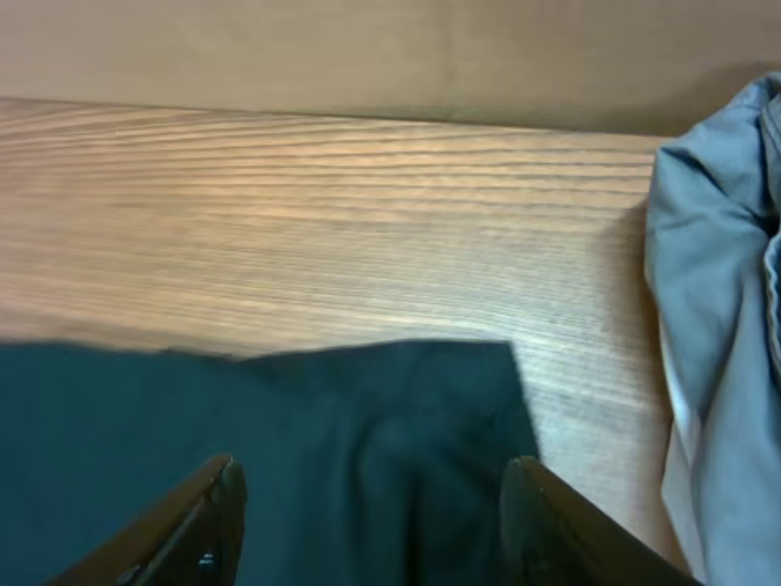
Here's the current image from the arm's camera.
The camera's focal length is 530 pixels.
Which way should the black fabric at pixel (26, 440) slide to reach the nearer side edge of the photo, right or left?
Left
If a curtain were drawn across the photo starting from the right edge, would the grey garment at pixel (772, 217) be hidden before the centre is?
Yes
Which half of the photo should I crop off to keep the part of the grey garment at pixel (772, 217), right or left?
Left
